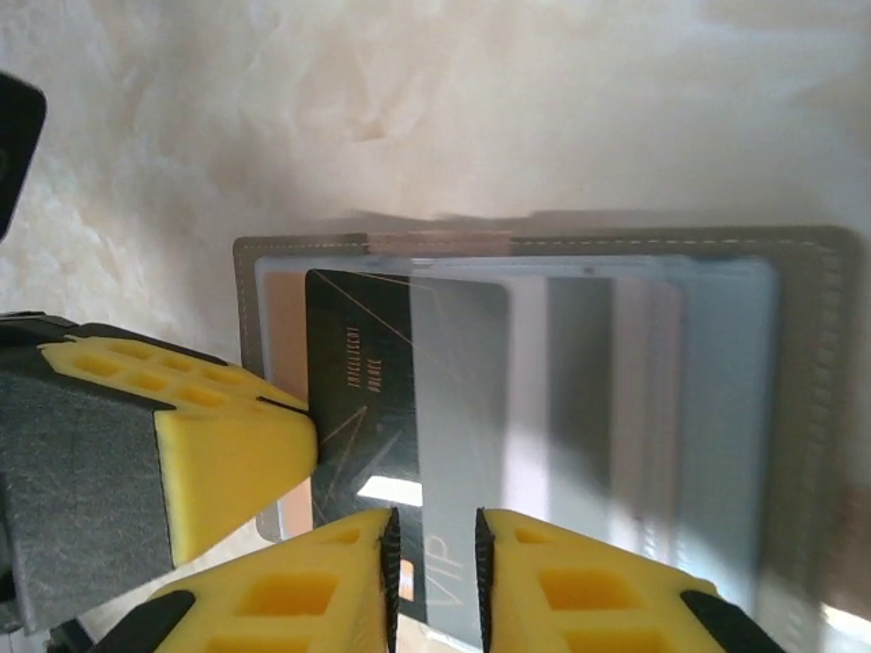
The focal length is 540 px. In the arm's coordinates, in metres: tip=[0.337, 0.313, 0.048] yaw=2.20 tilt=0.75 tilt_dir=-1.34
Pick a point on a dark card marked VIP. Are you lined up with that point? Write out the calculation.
Dark card marked VIP: at (357, 381)
Going straight down, the gripper lands at: (515, 484)
Offset right in the picture ≈ -0.041 m
Offset up in the picture ≈ 0.016 m
Picture right, in the arm's axes = (cos(yaw), sin(yaw)) = (cos(2.20), sin(2.20)) = (-0.589, 0.808)
Picture up, in the arm's axes = (-sin(yaw), cos(yaw)) = (-0.808, -0.589)
Move = offset right × picture right + offset up × picture up = -0.041 × (-0.589, 0.808) + 0.016 × (-0.808, -0.589) = (0.011, -0.043) m
Target = tip + move = (0.337, 0.313) + (0.011, -0.043) = (0.348, 0.270) m
Length of the move = √(0.011² + (-0.043)²) = 0.044 m
Lined up (within 0.02 m)? 0.044 ≥ 0.02, so no
